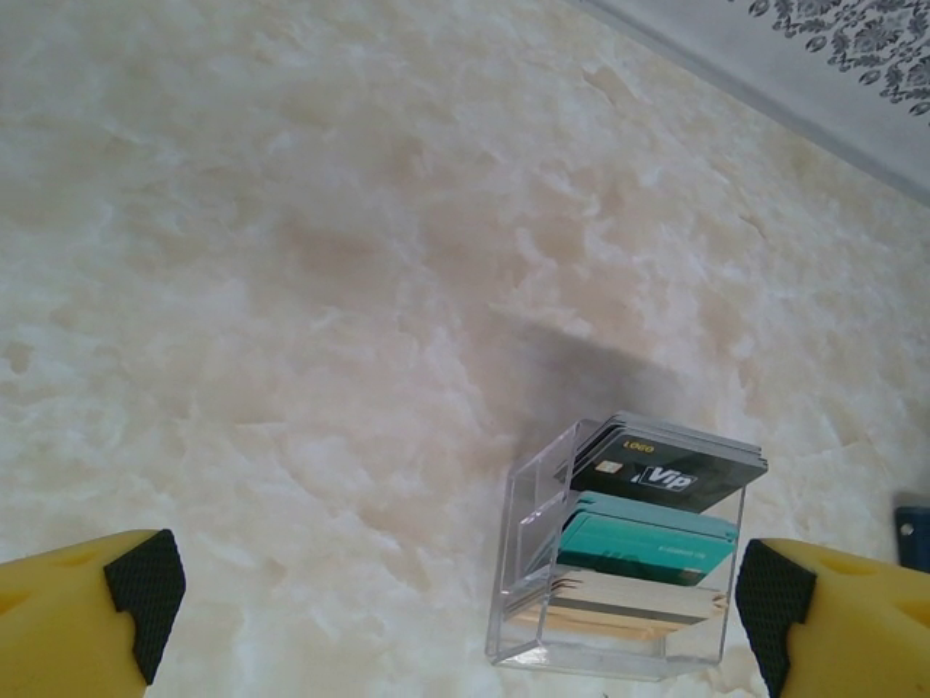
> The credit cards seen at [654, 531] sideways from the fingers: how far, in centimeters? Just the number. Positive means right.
9.1
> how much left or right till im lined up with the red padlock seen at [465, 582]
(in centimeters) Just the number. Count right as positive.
not visible
